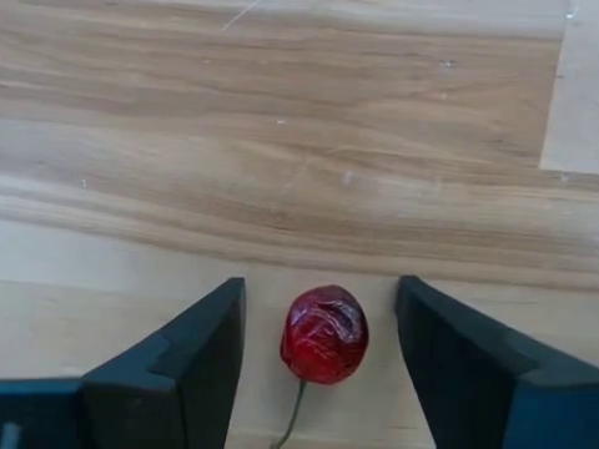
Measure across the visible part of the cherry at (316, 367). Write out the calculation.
Real size: about 1.7 cm
Edges: (284, 365), (355, 371)
Size in pixels = sqrt((355 - 284)^2 + (371 - 365)^2) = 71 px
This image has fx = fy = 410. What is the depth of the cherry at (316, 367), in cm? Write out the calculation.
Distance = focal length * real size / size in pixels = 410 * 1.7 / 71 = 9.8 cm
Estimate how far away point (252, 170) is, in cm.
10.3
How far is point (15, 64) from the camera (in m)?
0.10
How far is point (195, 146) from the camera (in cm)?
10.3
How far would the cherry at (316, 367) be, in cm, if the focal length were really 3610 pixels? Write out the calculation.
Distance = focal length * real size / size in pixels = 3610 * 1.7 / 71 = 86.4 cm
